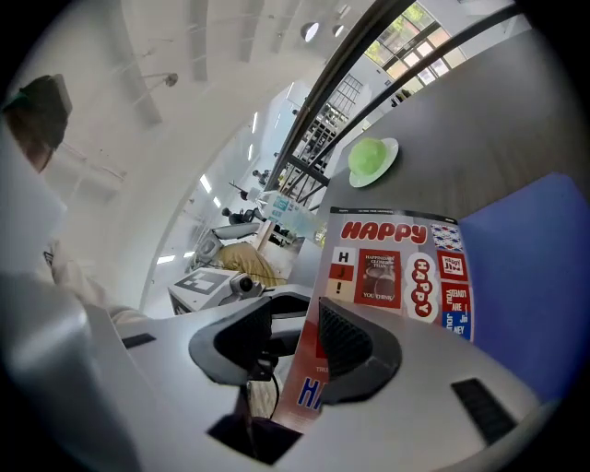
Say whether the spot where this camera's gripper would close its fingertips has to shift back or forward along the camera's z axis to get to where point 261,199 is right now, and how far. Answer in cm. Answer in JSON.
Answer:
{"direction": "forward", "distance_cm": 17.0}

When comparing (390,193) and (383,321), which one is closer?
(383,321)

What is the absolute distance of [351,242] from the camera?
127 millimetres

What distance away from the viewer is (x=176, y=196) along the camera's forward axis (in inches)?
72.90

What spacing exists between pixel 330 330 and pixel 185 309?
12.7 centimetres

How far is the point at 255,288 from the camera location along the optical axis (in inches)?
6.42

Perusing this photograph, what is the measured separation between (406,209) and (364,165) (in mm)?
149

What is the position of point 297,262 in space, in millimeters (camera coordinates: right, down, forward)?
(7, 103, 445)

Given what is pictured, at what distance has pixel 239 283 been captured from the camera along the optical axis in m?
0.150

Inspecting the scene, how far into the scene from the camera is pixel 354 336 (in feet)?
0.197

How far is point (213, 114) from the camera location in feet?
6.865

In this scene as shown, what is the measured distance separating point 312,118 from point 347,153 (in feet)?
0.944

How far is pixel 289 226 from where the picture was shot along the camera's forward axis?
0.958 feet

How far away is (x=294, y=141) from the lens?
2.489ft

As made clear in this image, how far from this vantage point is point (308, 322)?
0.106 m

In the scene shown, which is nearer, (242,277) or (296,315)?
(296,315)

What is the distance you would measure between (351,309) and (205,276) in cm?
17.5

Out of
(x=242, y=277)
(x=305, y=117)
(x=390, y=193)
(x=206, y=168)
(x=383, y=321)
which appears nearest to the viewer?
(x=383, y=321)

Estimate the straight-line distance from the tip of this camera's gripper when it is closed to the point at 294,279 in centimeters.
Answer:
30.8

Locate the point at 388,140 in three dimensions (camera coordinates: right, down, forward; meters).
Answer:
(0.221, -0.214, 0.258)

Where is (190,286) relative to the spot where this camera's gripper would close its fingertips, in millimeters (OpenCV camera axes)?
(-113, 11, 25)

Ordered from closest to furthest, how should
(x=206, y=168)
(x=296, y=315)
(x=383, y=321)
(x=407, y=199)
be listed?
(x=383, y=321) → (x=296, y=315) → (x=407, y=199) → (x=206, y=168)

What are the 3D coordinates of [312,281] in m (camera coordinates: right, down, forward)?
(0.042, 0.120, 0.314)

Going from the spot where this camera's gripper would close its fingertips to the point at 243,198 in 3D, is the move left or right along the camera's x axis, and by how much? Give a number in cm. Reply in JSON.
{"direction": "left", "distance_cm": 101.4}

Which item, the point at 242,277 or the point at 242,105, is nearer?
the point at 242,277

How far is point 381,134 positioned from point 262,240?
1.590m

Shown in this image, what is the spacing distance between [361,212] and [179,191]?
2721 millimetres
